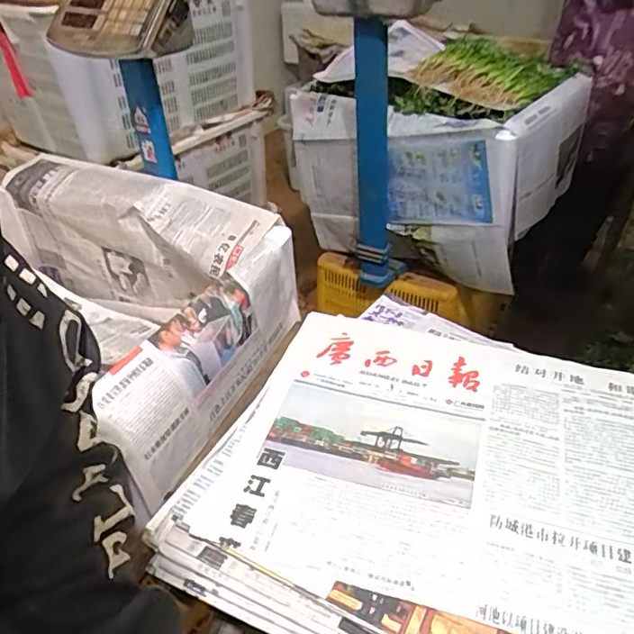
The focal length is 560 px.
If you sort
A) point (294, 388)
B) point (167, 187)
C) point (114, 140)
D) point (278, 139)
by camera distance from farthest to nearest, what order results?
point (278, 139) > point (114, 140) > point (167, 187) > point (294, 388)

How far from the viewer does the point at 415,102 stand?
1.127m

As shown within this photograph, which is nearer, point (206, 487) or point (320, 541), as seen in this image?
point (320, 541)

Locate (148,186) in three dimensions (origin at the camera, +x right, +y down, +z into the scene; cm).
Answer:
(-28.4, -21.9, 94.3)

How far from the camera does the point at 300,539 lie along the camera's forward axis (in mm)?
402

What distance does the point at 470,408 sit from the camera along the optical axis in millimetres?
493

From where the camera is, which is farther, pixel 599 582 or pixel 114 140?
pixel 114 140

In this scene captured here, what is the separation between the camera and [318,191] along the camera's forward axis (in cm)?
141.4

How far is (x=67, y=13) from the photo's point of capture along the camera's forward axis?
851 mm

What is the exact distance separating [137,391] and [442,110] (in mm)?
809

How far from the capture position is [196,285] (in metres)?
0.966

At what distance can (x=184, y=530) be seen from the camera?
0.419m

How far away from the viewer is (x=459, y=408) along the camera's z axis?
1.622 ft

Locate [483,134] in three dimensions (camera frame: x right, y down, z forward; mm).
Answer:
(293, -322, 988)

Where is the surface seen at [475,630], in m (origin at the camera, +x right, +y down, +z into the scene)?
(0.098, 0.195, 0.347)

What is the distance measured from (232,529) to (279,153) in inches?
101.83

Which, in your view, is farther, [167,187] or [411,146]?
[411,146]

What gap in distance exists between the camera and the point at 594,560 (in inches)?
14.97

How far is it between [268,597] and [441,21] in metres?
1.886

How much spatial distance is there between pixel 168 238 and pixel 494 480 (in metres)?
0.643

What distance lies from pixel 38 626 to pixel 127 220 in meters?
0.737

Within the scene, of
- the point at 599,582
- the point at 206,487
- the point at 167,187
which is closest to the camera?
the point at 599,582

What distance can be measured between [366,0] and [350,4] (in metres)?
0.031
